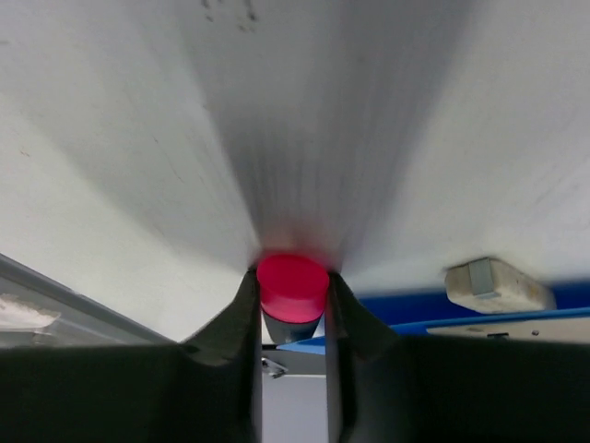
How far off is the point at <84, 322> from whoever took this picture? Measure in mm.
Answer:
237 mm.
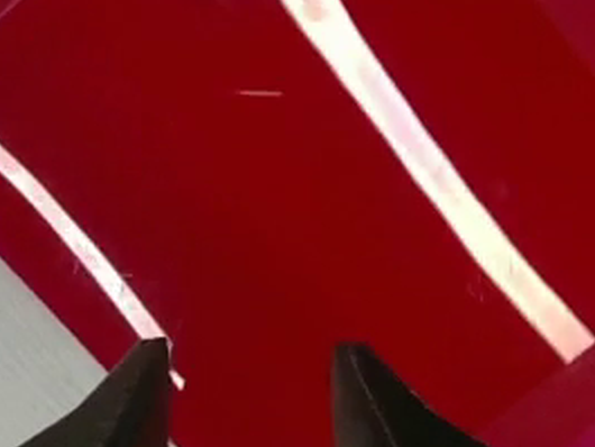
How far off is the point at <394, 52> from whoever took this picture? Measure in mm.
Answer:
277 mm.
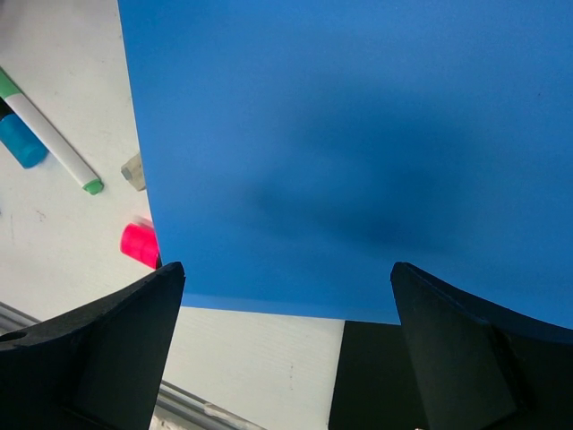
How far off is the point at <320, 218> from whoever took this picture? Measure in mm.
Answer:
200 mm.
